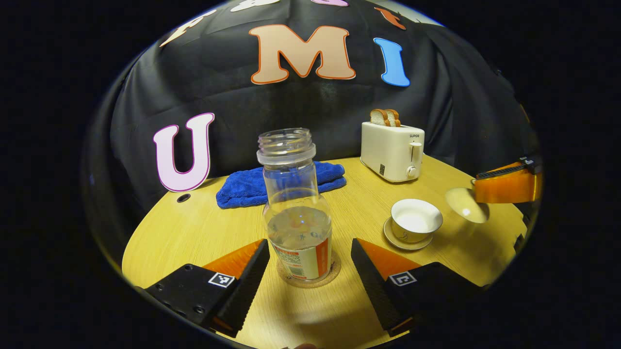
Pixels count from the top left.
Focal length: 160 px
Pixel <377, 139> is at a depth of 37.9 centimeters.
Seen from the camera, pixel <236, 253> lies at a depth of 10.5 centimeters.
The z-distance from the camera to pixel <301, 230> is 9.9 centimeters.
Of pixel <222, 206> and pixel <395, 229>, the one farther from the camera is pixel <222, 206>.
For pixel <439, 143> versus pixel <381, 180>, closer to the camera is pixel <381, 180>.
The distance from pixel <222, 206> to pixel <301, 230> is 27.8 centimeters.
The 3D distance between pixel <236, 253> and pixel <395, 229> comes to 19.4 centimeters.
